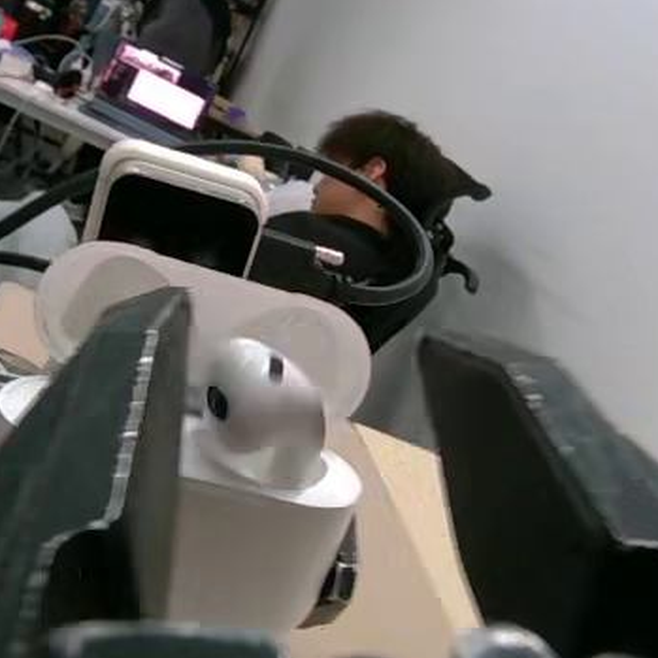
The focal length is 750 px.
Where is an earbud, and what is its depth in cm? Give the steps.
Location: (266, 417)
Edge pixels: (264, 345), (264, 483)
Size in pixels = 483 − 345 = 138 px
True size ≈ 2.3 cm
Distance from the camera = focal length × true size ÷ size in pixels = 750 × 2.3 ÷ 138 = 12.5 cm
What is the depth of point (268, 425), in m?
0.117
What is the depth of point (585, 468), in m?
0.067
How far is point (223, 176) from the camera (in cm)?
20.5
